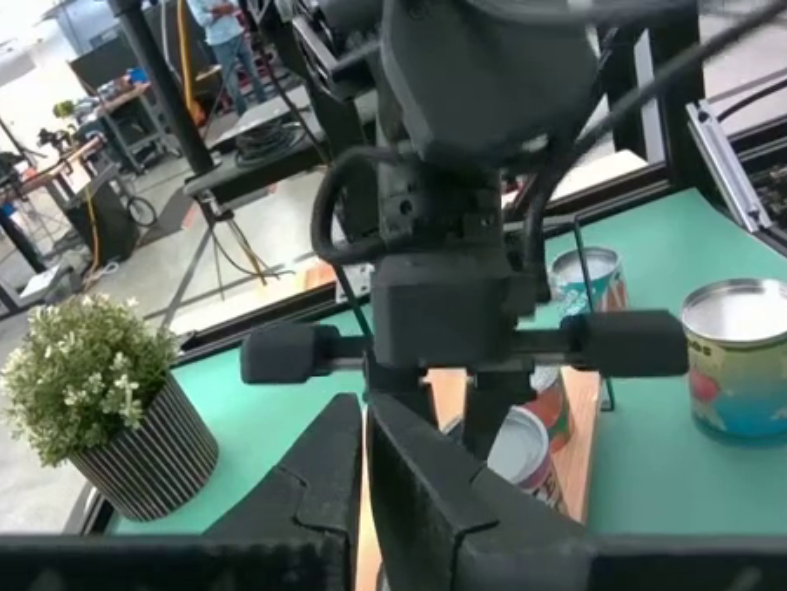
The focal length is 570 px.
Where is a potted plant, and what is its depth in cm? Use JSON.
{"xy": [103, 415], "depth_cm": 52.0}
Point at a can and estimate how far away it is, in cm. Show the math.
Pixel: (746, 314)
Edges: (744, 279), (744, 438)
Apparent size = 438 - 279 = 159 px
Physical size ≈ 10.8 cm
Distance from the camera = focal length · physical size / apparent size = 570 · 10.8 / 159 = 38.7 cm
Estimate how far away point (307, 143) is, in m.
1.052
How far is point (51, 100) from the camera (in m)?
4.864
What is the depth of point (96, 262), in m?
4.480
